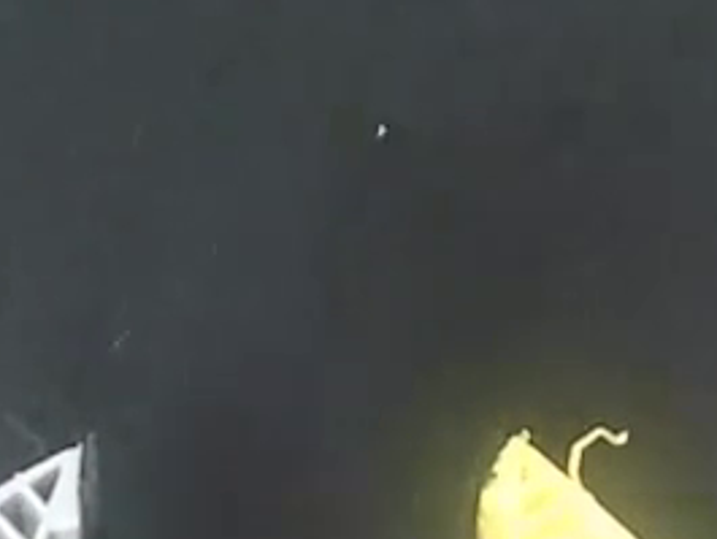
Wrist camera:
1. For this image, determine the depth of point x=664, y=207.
Close to 22.8 centimeters.
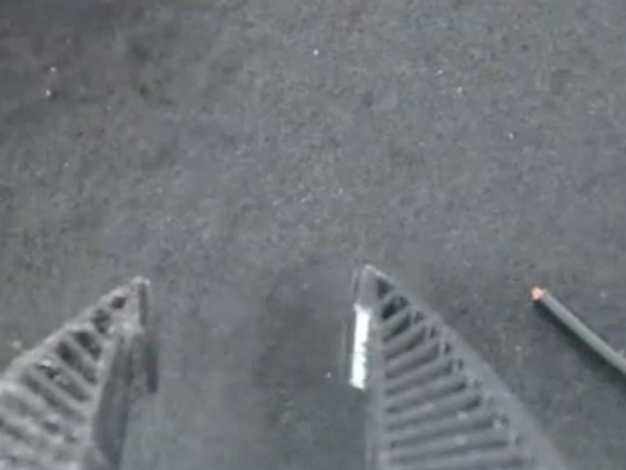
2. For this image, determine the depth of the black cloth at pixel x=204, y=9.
Close to 16.9 centimeters.
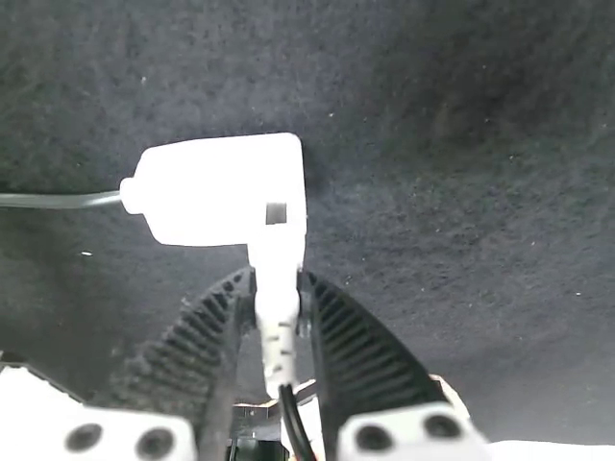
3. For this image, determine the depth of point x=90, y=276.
Close to 17.8 centimeters.
